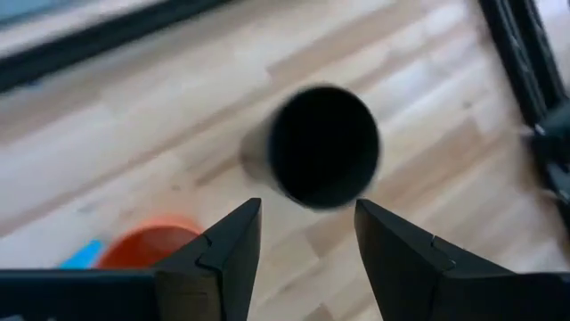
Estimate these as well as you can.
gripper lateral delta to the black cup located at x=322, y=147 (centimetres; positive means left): -1.9
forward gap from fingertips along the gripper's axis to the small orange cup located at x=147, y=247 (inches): 1.8
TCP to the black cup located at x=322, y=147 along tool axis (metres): 0.133
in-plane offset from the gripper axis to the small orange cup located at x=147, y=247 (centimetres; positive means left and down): (+9.2, +4.9)
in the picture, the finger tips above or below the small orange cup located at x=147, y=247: above
